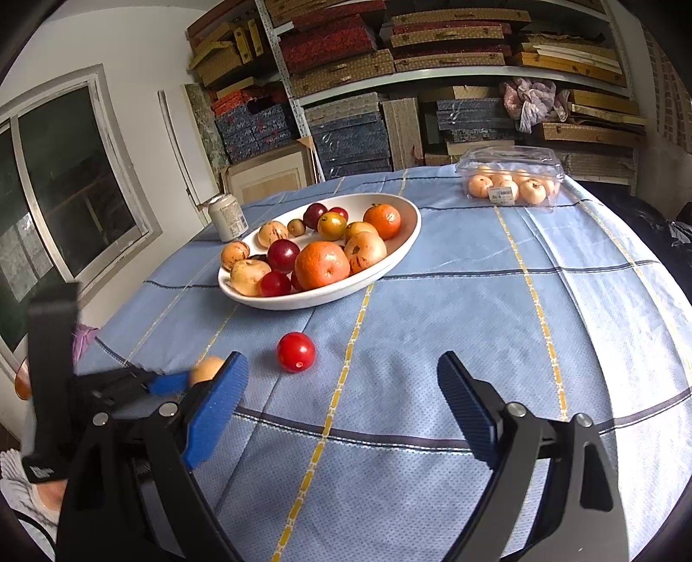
compared to the red tomato at 296,352, is the red apple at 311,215 closer to or farther from the camera? Answer in JSON.
Answer: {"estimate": "farther"}
Is the width of the red tomato at 296,352 greater than 6 centimeters? Answer in JSON.
Answer: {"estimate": false}
in the picture, is the red apple down or up relative to the red tomato at 296,352? Answer in JSON.
Answer: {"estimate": "up"}
